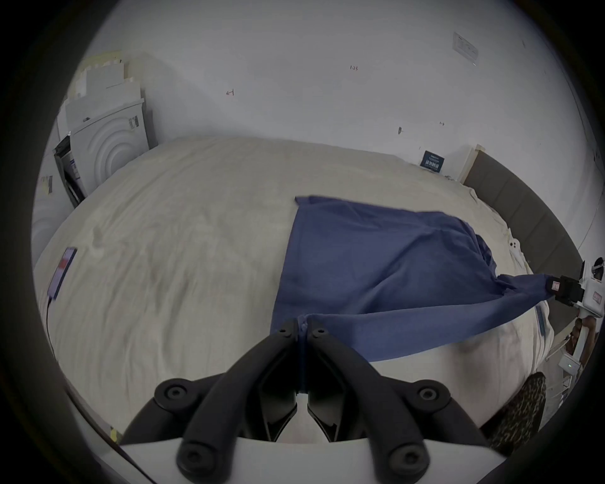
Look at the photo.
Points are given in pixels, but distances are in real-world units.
Checking: how far is the spot at pixel (276,227) from the spot at pixel (346,99)?
=> I get 86.5 cm.
Checking: how far is the spot at pixel (400,362) from the spot at pixel (330,112)?
=> I get 105.0 cm.
Checking: how far is the spot at pixel (211,171) from the spot at pixel (229,291)?
=> I get 42.1 cm.
please estimate depth for the spot at pixel (346,99)
=> Roughly 72.5 cm from the viewpoint.
how far away is the spot at pixel (400,362) from the camera in this shot
=> Close to 19.1 cm.
